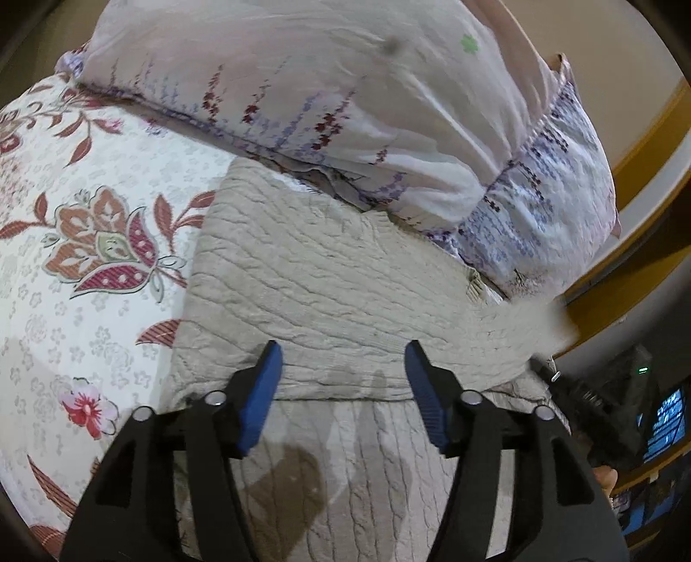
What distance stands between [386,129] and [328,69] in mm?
74

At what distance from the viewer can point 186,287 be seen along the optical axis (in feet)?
0.36

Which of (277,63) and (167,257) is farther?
(277,63)

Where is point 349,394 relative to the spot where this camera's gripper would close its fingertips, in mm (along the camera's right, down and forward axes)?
(3, 26, 5)

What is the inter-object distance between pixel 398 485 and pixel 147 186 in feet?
0.78

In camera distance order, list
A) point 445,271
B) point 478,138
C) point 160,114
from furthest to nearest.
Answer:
point 445,271, point 478,138, point 160,114

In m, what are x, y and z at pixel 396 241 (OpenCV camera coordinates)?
(0.054, -0.043, 0.268)

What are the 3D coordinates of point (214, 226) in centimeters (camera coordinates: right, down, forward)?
(-7.1, -3.1, 13.2)

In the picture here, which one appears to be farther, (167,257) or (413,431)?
(413,431)

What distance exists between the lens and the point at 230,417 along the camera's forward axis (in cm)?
6.8

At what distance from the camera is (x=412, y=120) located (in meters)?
0.20

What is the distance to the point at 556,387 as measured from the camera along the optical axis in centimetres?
23.1

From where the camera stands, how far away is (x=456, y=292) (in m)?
0.30

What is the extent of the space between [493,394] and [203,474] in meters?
0.28

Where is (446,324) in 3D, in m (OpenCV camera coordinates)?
(0.099, 0.040, 0.242)

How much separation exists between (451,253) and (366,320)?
0.23m

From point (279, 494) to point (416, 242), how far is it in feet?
0.91

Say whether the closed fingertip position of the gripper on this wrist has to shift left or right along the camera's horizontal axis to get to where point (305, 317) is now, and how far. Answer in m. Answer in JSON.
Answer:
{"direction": "left", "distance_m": 0.021}

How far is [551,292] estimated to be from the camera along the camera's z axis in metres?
0.45

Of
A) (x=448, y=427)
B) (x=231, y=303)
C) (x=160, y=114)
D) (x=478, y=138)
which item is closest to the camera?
(x=448, y=427)

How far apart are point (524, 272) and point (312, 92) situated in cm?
45.1

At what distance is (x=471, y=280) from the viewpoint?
352 mm

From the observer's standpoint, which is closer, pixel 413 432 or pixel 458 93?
pixel 413 432

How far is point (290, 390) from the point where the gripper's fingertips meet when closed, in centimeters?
3.3

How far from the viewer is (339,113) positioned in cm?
18.3

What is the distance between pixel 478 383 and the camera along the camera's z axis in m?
0.21

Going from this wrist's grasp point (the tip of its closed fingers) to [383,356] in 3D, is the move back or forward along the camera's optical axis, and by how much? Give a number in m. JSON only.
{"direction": "forward", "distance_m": 0.039}
